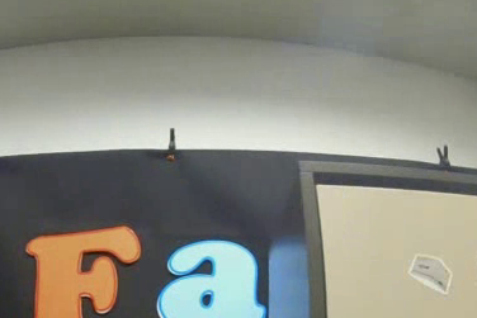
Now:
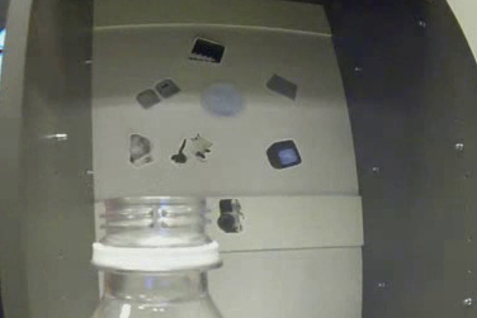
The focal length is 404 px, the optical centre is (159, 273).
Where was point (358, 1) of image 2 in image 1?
out of view
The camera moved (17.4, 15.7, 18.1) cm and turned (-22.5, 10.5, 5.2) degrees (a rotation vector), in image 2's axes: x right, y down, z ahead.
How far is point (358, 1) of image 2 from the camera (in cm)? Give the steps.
In image 1: out of view, so can't triangulate
Estimated depth ≈ 36.5 cm
